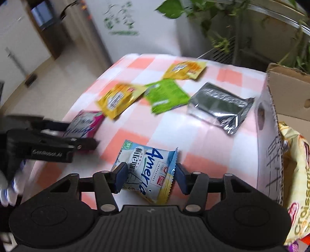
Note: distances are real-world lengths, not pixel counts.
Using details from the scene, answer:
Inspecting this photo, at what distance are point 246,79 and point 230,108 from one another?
14.8 cm

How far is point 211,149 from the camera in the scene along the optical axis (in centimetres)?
17.2

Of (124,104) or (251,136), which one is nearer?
(251,136)

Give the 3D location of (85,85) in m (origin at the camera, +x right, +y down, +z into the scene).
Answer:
(-0.477, -0.343, 0.951)

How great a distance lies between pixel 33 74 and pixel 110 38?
2.402 m

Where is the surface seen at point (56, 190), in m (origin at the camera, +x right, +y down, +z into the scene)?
(-0.055, 0.034, 0.066)

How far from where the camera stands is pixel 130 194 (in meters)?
0.164

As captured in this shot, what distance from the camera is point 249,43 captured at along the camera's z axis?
370 mm

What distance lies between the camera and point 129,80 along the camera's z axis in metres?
0.307

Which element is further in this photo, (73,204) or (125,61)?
(125,61)

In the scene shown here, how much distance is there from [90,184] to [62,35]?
473.7 cm

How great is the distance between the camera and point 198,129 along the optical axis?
7.57 inches

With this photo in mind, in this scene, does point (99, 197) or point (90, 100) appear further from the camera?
point (90, 100)

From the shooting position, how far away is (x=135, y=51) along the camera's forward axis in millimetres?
464

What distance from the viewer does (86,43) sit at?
609 millimetres

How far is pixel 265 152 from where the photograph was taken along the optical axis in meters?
0.124

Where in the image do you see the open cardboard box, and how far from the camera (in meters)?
[271,135], 0.113 meters

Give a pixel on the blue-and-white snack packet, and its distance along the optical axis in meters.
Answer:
(147,170), 0.148 meters

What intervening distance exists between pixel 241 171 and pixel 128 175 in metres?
0.132
